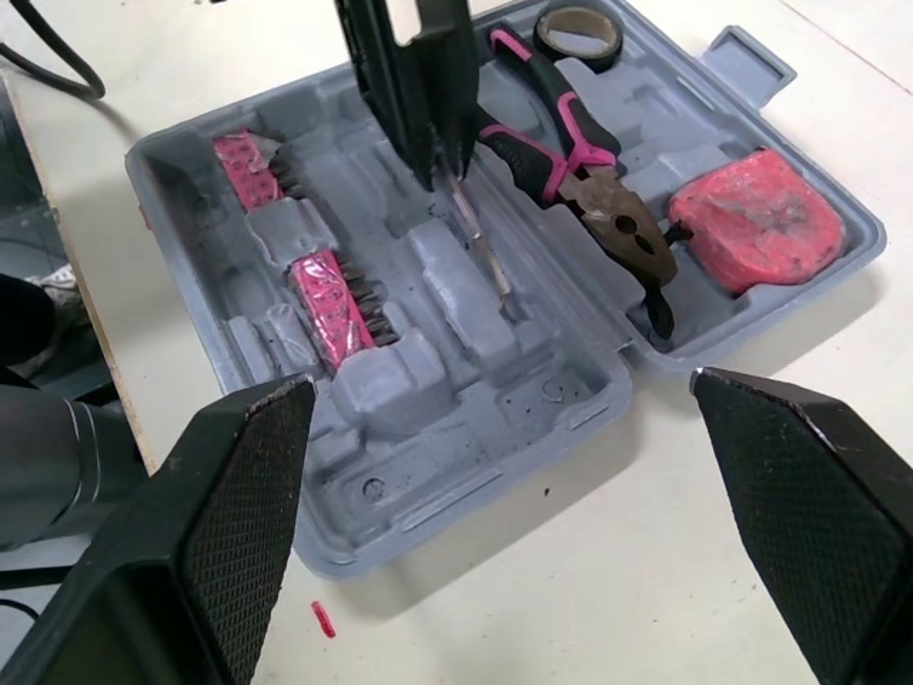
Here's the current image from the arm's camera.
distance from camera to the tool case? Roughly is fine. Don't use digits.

Twenty centimetres.

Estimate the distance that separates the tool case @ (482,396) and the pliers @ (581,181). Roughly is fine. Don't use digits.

Ten centimetres.

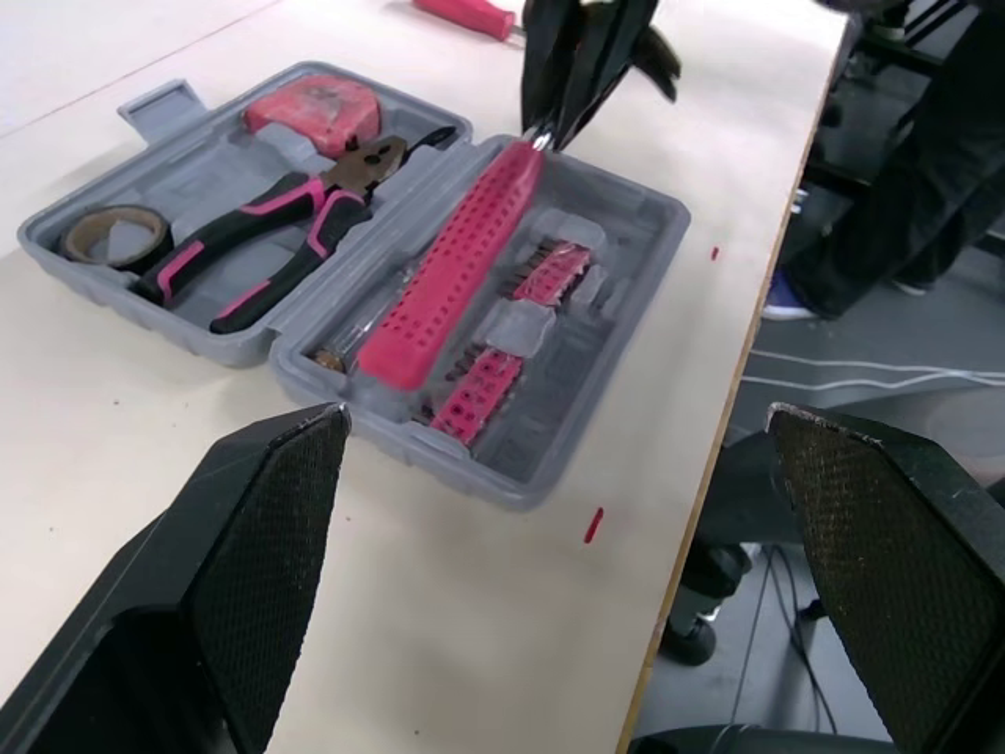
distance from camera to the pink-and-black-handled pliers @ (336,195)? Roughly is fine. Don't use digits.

Twenty-nine centimetres.

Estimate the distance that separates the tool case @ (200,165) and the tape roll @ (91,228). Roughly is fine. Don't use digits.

Six centimetres.

